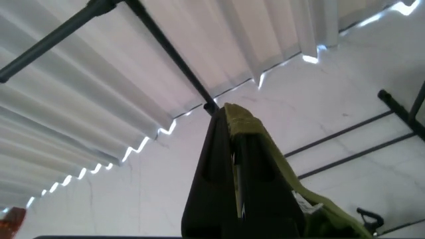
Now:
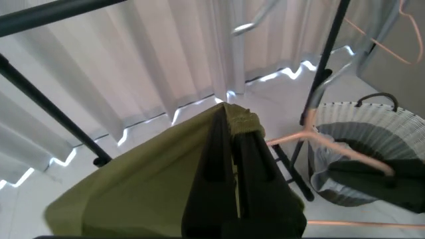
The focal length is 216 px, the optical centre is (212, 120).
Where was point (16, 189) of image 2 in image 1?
[139, 154]
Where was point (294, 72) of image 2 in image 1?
[409, 4]
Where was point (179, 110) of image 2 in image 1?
[264, 74]
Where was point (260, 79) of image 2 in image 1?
[359, 25]
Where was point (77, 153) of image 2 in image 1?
[177, 123]
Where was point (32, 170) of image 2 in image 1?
[147, 138]
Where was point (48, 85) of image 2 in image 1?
[152, 63]
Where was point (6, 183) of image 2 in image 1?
[132, 149]
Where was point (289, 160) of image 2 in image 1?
[407, 111]
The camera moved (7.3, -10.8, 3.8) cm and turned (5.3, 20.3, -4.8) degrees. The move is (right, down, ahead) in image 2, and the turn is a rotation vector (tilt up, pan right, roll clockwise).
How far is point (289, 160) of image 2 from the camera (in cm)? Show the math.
In image 1: (407, 111)
Lens distortion: small
With the camera's turn undone = (407, 111) rotated by (-5.3, -20.3, 4.8) degrees = (298, 141)
Shift in y = 141 − 160 = -19 px
Pixels from centre = 141 − 120 = 21 px
Depth = (focal length × move down − pixels from centre × move ahead) / shift = (216 × (-10.8) − 21 × 3.8) / (-19) = (-2332.8 − 79.8) / (-19) = -2412.6 / (-19) = 127.0 cm
